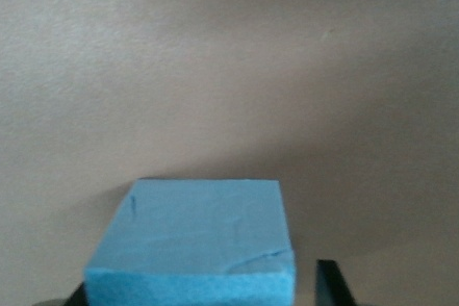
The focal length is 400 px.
1. Give the horizontal offset in the image from the fingertips to the blue block. Report lengths in centimetres. Tell me briefly.
About 0.4 centimeters left, I think.
